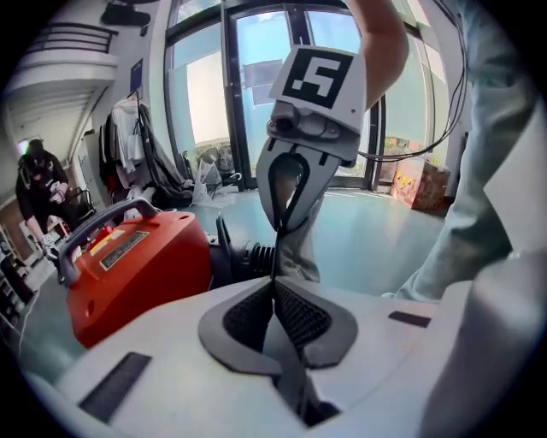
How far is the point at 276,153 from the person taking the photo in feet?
0.457

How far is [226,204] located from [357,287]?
4.107ft

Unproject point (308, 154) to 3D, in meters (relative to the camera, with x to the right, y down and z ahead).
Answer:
(0.037, -0.065, 0.123)

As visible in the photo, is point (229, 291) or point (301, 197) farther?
point (301, 197)

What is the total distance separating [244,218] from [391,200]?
1.615 m

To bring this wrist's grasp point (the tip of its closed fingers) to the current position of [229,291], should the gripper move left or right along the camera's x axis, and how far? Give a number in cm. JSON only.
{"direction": "left", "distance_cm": 3.9}

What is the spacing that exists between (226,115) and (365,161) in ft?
5.743

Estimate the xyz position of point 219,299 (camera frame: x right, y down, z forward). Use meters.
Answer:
(-0.034, 0.052, 0.070)

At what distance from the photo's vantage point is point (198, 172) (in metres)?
1.070

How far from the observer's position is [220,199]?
1.396 meters

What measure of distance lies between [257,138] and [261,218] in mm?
960

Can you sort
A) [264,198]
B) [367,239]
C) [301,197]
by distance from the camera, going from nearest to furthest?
[301,197] → [264,198] → [367,239]

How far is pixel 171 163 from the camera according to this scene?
1154 millimetres

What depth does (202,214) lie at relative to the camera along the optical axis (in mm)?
1130

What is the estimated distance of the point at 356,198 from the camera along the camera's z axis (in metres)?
1.228

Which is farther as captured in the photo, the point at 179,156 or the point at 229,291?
the point at 179,156

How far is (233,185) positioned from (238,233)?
0.950 metres

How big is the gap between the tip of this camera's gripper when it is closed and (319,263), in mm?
599

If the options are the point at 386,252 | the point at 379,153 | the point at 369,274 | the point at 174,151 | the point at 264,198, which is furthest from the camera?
the point at 174,151

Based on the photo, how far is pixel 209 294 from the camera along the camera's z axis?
0.242ft

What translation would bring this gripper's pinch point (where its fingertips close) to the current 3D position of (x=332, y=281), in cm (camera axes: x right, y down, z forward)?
(26.6, 25.0, 42.6)

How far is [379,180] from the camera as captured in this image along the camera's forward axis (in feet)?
4.431

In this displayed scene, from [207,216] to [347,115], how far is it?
3.938 ft

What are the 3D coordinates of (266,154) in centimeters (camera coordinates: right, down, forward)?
(-0.9, -7.5, 14.5)

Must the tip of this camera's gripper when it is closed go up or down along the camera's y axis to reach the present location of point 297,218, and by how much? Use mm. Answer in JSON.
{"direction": "up", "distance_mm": 52}

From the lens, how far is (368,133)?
112.2 centimetres

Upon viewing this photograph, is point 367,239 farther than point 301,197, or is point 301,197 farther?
point 367,239
